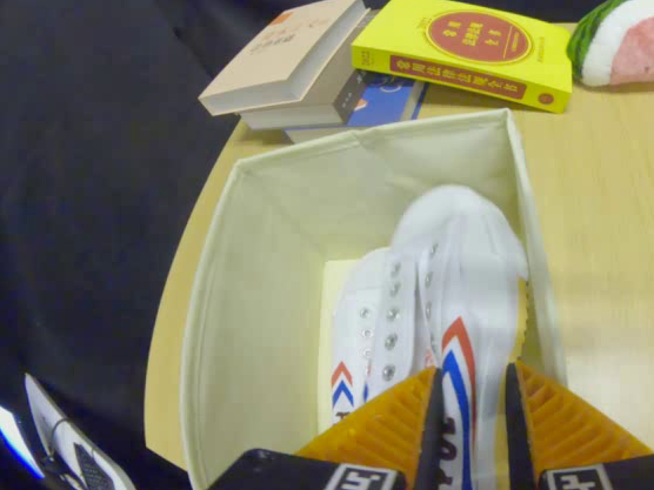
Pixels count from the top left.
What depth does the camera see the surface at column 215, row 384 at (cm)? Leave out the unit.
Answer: 21.3
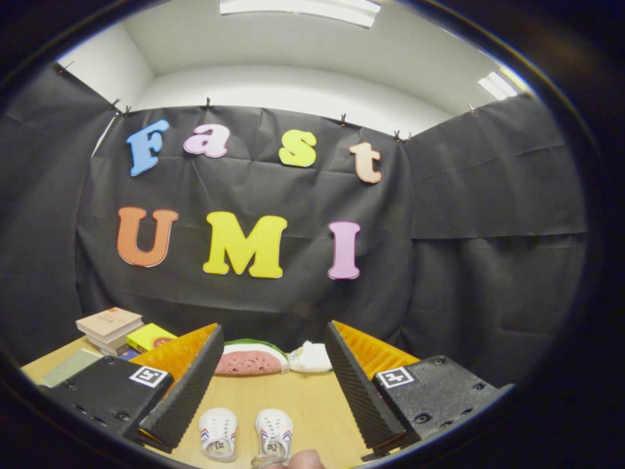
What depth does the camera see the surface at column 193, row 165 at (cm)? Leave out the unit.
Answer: 87.2
